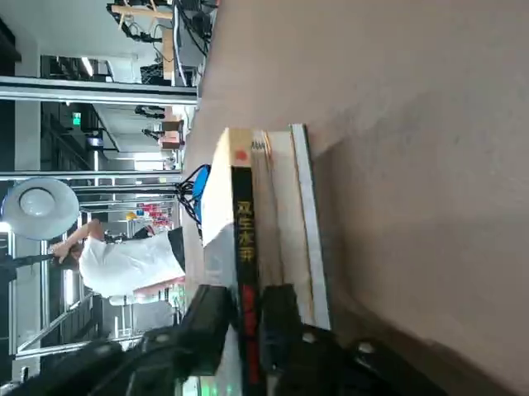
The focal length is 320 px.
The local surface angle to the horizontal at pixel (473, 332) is 0°.
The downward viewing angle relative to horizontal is 17°.
